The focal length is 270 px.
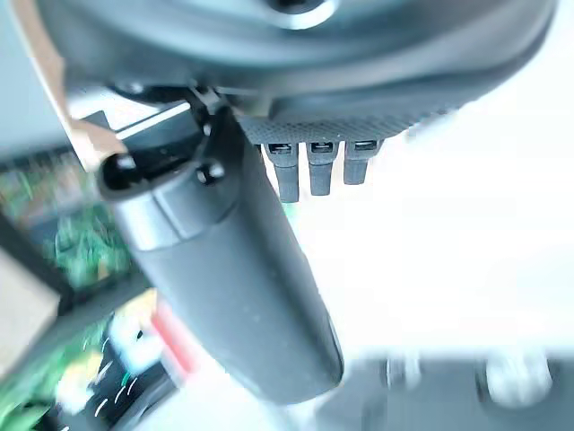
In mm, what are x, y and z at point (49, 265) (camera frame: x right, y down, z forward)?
(-175, 31, 201)

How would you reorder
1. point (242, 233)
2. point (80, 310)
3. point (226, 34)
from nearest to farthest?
point (226, 34) → point (242, 233) → point (80, 310)

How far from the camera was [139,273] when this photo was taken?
9.22 inches

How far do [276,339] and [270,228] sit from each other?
0.035m

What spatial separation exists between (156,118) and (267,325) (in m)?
0.056

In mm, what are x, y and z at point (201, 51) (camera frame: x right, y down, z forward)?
(-13, -26, 41)

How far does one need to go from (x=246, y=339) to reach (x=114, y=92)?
0.065 m

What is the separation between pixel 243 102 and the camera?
5.3 centimetres

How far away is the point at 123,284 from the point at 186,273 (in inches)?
8.02

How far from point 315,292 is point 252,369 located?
0.101 ft

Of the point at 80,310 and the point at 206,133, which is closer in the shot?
the point at 206,133

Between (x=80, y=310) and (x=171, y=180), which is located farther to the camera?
(x=80, y=310)

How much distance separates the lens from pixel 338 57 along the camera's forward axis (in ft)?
0.137

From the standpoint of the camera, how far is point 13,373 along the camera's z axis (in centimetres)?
16.3

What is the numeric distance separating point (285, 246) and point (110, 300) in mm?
205

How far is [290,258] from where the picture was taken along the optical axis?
7.4 centimetres

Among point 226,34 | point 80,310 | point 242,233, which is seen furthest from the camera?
point 80,310

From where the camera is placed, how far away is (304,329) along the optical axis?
0.270 feet

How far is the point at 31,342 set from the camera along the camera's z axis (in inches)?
6.92

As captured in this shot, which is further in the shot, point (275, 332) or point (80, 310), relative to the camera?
point (80, 310)

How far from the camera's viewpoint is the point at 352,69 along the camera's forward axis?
0.143 ft

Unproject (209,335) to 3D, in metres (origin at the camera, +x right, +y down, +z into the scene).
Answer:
(-0.021, 0.030, 0.073)

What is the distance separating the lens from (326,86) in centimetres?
4.7
